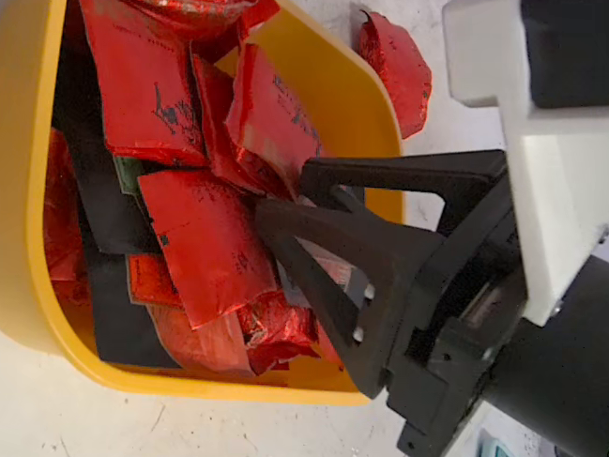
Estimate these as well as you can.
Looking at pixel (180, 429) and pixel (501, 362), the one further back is pixel (180, 429).
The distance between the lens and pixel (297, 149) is 0.291 m.
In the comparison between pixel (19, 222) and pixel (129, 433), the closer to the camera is pixel (19, 222).
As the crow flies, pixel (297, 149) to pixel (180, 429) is 0.139 m.
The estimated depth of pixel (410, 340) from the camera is 0.225 m.
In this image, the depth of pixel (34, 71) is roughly 0.177 m.
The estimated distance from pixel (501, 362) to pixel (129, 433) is 0.155 m.
